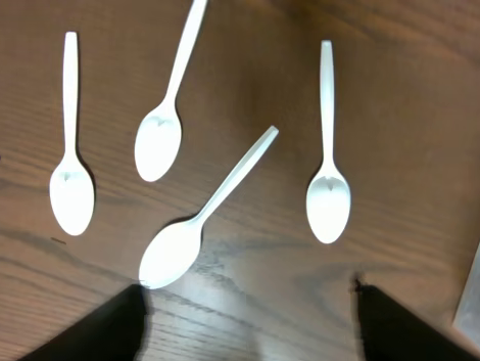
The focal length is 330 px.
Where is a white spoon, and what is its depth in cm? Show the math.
Pixel: (69, 187)
Edge pixels: (72, 32), (72, 234)
Apparent size = 234 − 32 = 202 px
Actual size ≈ 17.1 cm
Depth = focal length × actual size / apparent size = 330 × 17.1 / 202 = 27.9 cm
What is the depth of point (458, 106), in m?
0.282
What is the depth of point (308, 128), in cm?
28.2
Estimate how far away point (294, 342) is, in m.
0.291
